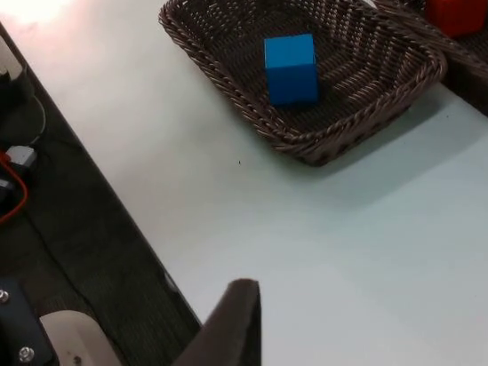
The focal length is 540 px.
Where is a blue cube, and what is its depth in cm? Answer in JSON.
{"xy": [289, 54], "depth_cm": 53.6}
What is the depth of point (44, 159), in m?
1.620
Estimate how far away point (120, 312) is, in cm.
127.5
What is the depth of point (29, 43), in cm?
69.0
